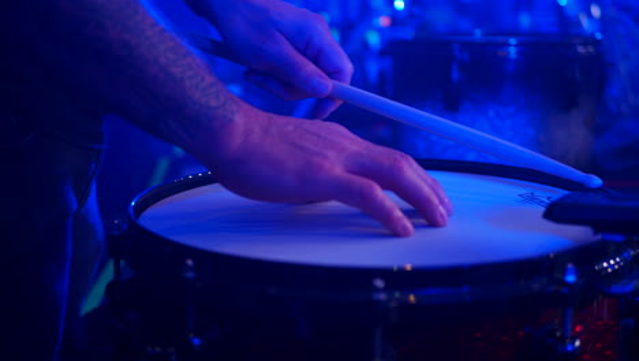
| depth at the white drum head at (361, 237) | 30.8 inches |
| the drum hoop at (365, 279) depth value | 26.7 inches |
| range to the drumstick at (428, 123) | 33.8 inches |
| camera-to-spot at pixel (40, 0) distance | 31.1 inches |
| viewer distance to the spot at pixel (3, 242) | 36.1 inches |
